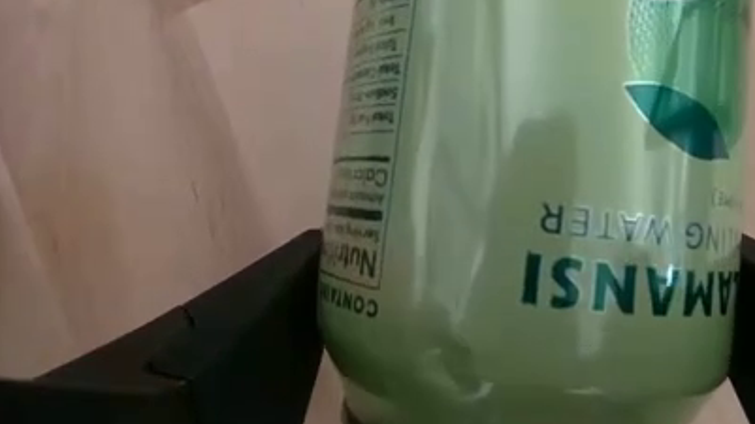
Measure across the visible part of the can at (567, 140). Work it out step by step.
Real size ~ 5.9 cm
Edge pixels: (339, 131), (743, 148)
Apparent size = sqrt((743 - 339)**2 + (148 - 131)**2) = 404 px
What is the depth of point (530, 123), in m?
0.078
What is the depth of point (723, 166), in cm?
8.5
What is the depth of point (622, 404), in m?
0.075
